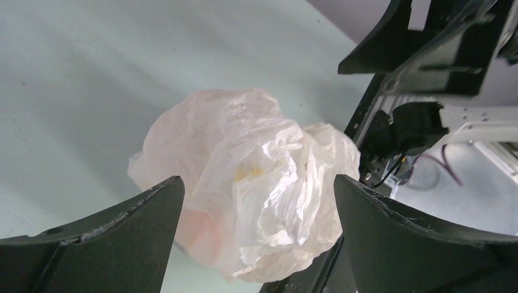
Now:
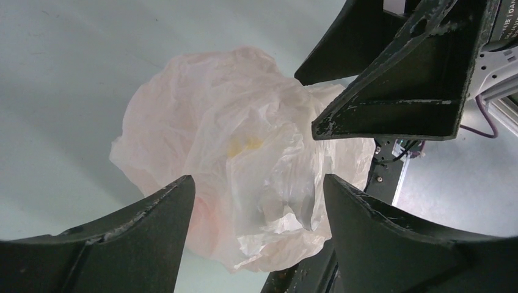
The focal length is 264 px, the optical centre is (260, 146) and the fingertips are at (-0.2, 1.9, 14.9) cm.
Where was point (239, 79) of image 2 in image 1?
[247, 117]
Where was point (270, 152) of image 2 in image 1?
[269, 180]
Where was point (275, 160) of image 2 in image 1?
[274, 187]
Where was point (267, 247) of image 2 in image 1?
[262, 259]
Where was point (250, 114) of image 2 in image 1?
[256, 148]
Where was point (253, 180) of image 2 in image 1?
[254, 201]
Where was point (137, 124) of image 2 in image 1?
[160, 147]
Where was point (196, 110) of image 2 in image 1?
[210, 139]
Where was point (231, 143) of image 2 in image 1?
[238, 169]
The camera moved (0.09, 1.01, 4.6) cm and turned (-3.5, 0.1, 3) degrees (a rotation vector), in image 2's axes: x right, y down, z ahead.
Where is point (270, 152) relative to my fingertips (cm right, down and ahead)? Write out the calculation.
In image 1: (269, 180)
Lens distortion: small
Corrected for the turn = (269, 180) rotated by (3.5, -0.1, -3) degrees = (270, 163)
Disparity in y = 163 - 152 = 11 px
Pixels from centre = 163 - 146 = 17 px
Depth = (focal length · move down - pixels from centre · move ahead) / disparity = (264 · 1.01 - 17 · 4.6) / 11 = (266.64 - 78.2) / 11 = 188.44 / 11 = 17.1 cm
Right of the camera = (x - centre x) · depth / focal length = (270 - 260) · 17.1 / 264 = 0.6 cm
Down from the camera = (y - centre y) · depth / focal length = (152 - 146) · 17.1 / 264 = 0.4 cm
Offset = (right, down, depth) - fingertips = (0.6, 0.4, 17.1) - (-0.2, 1.9, 14.9) = (0.8, -1.5, 2.2) cm
Between the fingers? no
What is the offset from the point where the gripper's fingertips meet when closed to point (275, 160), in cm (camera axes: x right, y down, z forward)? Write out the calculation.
In image 1: (274, 187)
Lens distortion: small
Corrected for the turn = (274, 187) rotated by (3.5, -0.1, -3) degrees = (275, 170)
Disparity in y = 170 - 160 = 10 px
Pixels from centre = 170 - 146 = 24 px
Depth = (focal length · move down - pixels from centre · move ahead) / disparity = (264 · 1.01 - 24 · 4.6) / 10 = (266.64 - 110.4) / 10 = 156.24 / 10 = 15.6 cm
Right of the camera = (x - centre x) · depth / focal length = (275 - 260) · 15.6 / 264 = 0.9 cm
Down from the camera = (y - centre y) · depth / focal length = (160 - 146) · 15.6 / 264 = 0.8 cm
Offset = (right, down, depth) - fingertips = (0.9, 0.8, 15.6) - (-0.2, 1.9, 14.9) = (1.1, -1.1, 0.7) cm
Between the fingers? maybe
